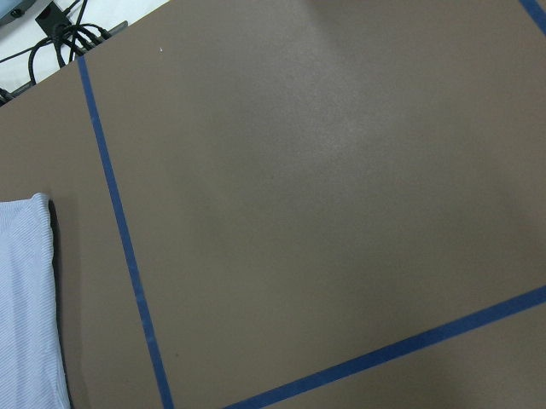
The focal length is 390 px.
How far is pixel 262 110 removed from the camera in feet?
1.191

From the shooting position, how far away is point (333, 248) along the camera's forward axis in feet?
1.042

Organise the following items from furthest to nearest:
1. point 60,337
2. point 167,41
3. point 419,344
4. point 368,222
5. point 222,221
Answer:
1. point 167,41
2. point 60,337
3. point 222,221
4. point 368,222
5. point 419,344

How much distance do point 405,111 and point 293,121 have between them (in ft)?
0.312

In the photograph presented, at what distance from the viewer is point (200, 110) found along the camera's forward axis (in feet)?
1.257

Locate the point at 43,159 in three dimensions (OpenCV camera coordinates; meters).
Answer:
(-0.252, -0.048, 0.431)

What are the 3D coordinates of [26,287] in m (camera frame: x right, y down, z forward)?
(-0.246, 0.084, 0.391)

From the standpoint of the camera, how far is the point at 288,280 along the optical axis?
1.061 feet

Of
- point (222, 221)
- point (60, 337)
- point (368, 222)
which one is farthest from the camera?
point (60, 337)

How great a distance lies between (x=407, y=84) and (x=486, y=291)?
17.3 cm

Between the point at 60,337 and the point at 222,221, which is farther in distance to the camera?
the point at 60,337

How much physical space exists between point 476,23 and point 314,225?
0.211 m

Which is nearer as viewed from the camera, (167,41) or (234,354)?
(234,354)

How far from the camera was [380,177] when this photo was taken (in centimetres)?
31.8

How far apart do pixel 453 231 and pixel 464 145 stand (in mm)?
68

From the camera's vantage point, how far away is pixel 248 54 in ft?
1.247

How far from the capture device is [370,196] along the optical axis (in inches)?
12.50

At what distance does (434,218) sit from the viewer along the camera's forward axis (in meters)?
0.300

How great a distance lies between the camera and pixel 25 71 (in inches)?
24.24

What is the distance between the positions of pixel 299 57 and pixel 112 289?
0.278 metres

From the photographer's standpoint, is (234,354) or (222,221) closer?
(234,354)

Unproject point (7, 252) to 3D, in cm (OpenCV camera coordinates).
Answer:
(-27.8, 5.2, 41.0)

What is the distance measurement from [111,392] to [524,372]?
32.9cm
